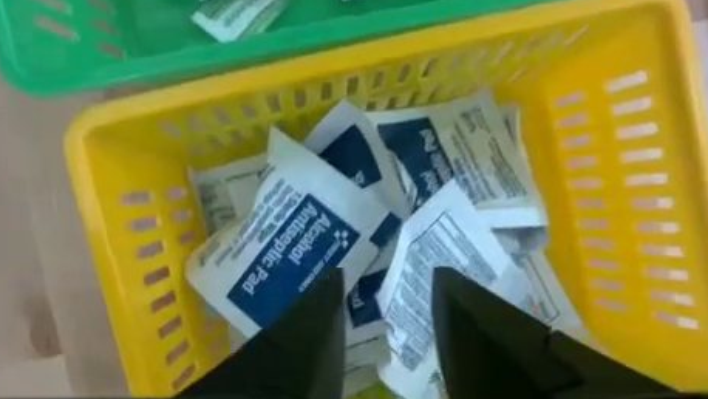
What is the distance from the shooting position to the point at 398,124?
0.157 meters

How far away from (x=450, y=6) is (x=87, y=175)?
0.092m

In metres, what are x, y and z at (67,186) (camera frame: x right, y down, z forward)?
(-0.096, -0.004, 0.166)

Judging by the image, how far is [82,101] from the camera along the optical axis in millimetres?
165

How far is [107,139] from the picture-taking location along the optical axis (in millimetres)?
118

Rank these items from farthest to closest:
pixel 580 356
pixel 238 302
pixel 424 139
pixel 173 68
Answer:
pixel 424 139 > pixel 238 302 > pixel 173 68 > pixel 580 356

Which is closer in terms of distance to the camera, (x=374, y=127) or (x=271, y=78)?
(x=271, y=78)

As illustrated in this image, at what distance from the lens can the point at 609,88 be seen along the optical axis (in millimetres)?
145

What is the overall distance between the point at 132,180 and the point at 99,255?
2.5 centimetres

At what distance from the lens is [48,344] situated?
167 mm

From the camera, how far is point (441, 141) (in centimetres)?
15.8

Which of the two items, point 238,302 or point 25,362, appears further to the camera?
point 25,362

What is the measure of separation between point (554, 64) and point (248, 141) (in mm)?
97

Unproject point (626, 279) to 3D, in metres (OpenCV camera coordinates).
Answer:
(0.084, 0.025, 0.154)

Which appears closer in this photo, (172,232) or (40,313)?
(172,232)

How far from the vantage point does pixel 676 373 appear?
0.462ft

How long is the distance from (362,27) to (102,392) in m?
0.147

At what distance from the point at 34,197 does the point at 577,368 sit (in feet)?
0.557

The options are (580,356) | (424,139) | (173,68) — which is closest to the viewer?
(580,356)

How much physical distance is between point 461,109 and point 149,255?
0.105 meters

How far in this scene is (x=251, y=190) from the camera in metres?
0.159

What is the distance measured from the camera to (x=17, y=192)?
16.5cm

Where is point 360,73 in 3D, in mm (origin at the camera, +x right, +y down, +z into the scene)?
(2, -31, 123)
